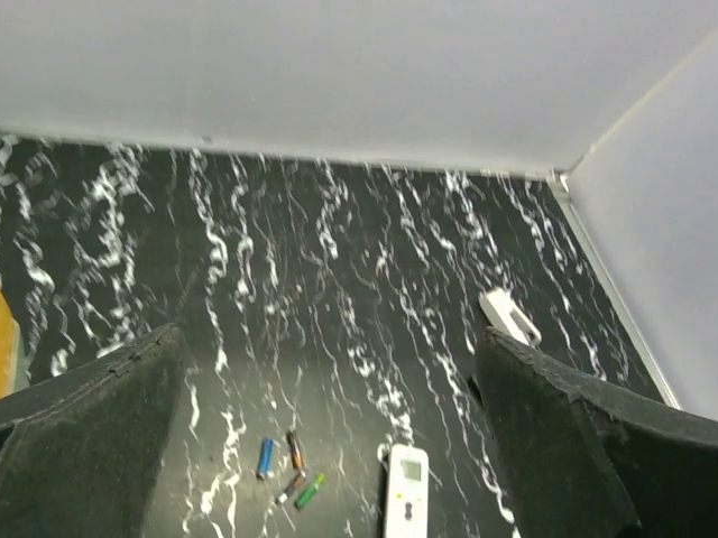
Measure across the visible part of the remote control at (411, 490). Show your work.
Actual size ≈ 4.9 cm
Edges: (388, 490), (428, 491)
Apparent size = √((428 - 388)² + (491 - 490)²) = 40 px
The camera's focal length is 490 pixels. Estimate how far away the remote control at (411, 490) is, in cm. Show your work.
Depth = focal length · actual size / apparent size = 490 · 4.9 / 40 = 60.0 cm
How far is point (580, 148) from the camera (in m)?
1.017
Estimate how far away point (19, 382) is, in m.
0.449
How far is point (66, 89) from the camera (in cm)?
66.9
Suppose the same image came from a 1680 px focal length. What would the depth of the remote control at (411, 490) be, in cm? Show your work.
Depth = focal length · actual size / apparent size = 1680 · 4.9 / 40 = 205.8 cm
